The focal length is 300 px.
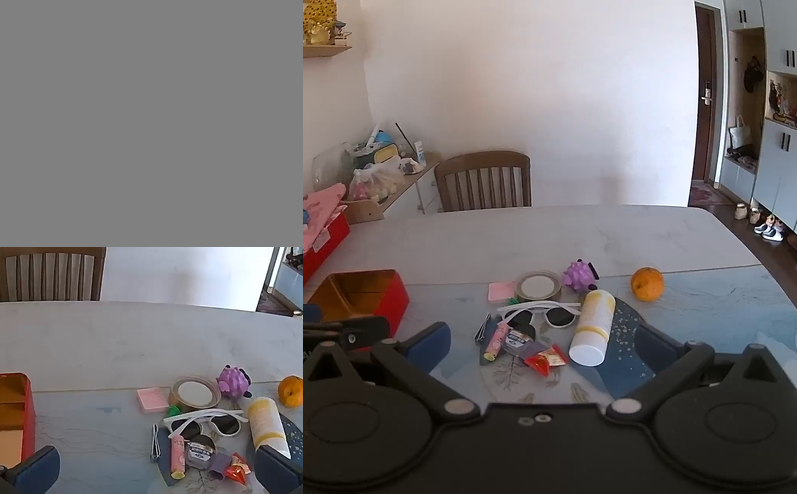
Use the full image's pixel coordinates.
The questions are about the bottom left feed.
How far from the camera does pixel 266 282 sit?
305.7 centimetres

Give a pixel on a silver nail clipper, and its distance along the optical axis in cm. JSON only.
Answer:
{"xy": [155, 448], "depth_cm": 37.6}

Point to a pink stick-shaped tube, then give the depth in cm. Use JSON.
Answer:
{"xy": [178, 457], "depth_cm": 35.7}

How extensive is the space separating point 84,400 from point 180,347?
230mm

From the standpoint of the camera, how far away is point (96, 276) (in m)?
1.167

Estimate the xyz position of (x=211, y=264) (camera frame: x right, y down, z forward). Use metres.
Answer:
(0.282, -0.504, 1.367)

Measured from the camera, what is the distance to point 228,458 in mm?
366

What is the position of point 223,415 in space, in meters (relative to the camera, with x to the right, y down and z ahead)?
(0.105, 0.065, 0.433)

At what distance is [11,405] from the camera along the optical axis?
0.384m

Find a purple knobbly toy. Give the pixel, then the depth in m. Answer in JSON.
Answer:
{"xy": [233, 381], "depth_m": 0.451}

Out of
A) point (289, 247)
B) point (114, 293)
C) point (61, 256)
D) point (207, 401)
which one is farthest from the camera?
point (289, 247)

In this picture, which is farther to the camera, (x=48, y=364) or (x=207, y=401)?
(x=48, y=364)

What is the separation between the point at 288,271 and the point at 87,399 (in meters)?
2.993

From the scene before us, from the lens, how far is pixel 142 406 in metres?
0.430

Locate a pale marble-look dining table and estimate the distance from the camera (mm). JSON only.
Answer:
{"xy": [88, 337], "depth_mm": 565}

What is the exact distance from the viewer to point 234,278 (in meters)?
1.437

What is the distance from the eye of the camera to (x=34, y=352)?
0.505 meters

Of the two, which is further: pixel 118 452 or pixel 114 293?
pixel 114 293

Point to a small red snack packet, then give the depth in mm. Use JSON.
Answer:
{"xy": [237, 469], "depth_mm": 340}

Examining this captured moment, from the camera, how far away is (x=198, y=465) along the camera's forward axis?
1.165 feet

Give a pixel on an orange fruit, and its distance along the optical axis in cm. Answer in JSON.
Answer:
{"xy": [293, 391], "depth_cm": 45.3}

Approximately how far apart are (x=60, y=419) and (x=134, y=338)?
0.241 meters

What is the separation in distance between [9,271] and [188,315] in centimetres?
81.5
